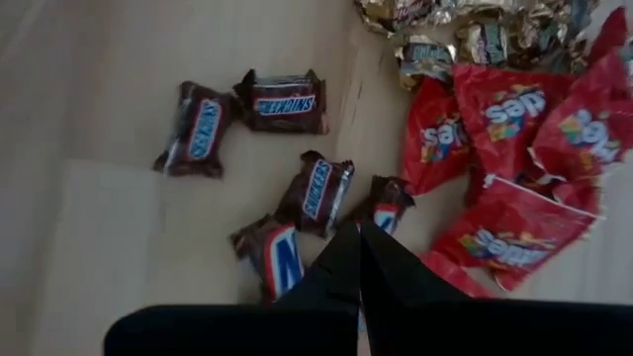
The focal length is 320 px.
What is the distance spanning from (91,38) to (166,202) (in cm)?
8.9

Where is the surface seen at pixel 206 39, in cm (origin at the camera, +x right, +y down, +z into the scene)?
(-6.0, -7.5, 17.0)

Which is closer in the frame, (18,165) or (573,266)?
(18,165)

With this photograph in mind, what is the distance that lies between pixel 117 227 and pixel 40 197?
0.122 ft

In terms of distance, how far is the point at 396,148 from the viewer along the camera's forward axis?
0.197 meters

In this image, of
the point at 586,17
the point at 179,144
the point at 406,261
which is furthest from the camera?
the point at 586,17

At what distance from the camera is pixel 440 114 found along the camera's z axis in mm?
181

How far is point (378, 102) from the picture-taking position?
0.194m

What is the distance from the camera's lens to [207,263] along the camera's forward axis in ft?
0.564

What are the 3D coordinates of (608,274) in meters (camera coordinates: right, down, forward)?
(0.220, 0.072, 0.241)

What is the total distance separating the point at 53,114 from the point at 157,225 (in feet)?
0.238

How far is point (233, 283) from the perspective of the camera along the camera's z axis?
17.5 cm

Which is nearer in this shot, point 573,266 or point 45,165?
point 45,165

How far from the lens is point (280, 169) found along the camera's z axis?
18.0cm

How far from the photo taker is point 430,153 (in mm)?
184

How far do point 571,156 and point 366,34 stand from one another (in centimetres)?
13.0

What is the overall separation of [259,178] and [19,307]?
0.423 ft

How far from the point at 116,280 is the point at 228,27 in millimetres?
145

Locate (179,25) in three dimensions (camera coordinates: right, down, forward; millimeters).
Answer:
(-73, -81, 167)

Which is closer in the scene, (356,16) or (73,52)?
(73,52)

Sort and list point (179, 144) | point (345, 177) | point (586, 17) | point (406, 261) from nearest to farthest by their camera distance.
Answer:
point (406, 261)
point (179, 144)
point (345, 177)
point (586, 17)

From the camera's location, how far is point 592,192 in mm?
202

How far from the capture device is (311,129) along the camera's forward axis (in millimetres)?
176
